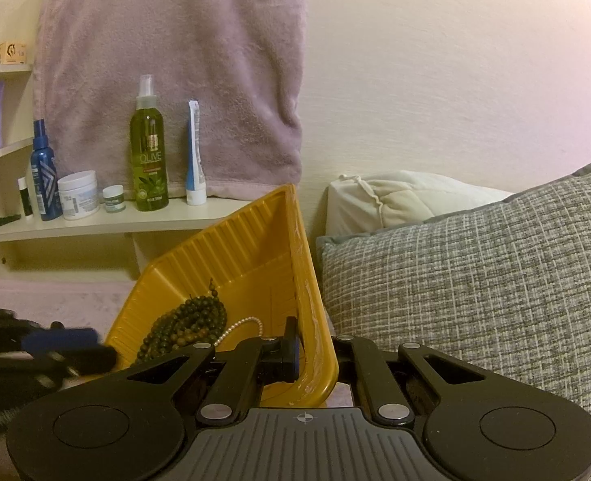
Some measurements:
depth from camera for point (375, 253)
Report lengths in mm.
319

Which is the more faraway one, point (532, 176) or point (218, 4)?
point (532, 176)

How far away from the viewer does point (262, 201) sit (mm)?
327

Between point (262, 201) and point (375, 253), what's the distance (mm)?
134

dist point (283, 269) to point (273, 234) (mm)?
50

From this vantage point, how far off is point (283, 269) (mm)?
302

